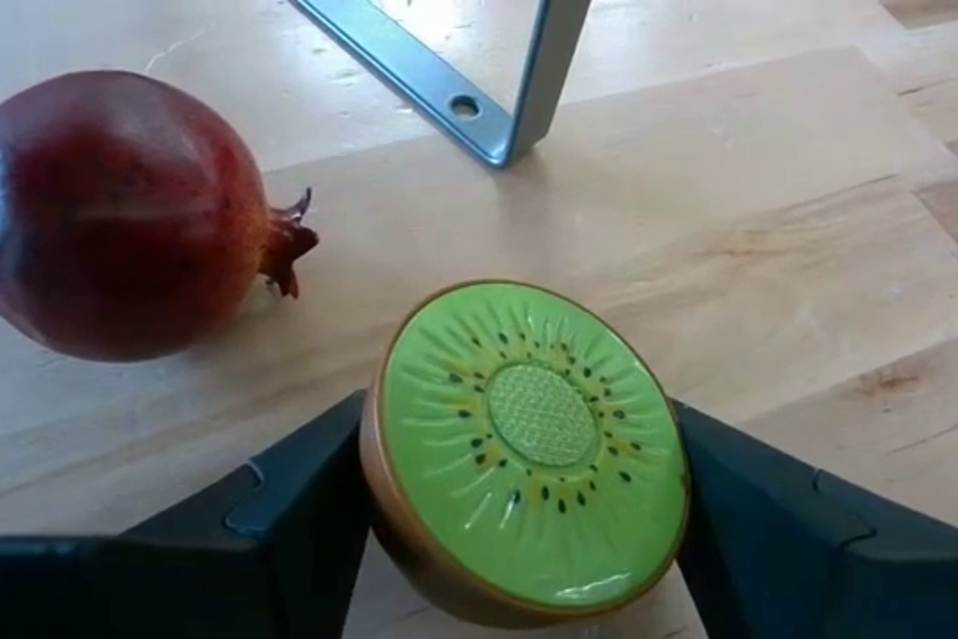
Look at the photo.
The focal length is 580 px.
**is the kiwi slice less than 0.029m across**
no

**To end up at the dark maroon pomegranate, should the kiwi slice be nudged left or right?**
left

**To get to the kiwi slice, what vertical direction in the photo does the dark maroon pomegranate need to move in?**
down

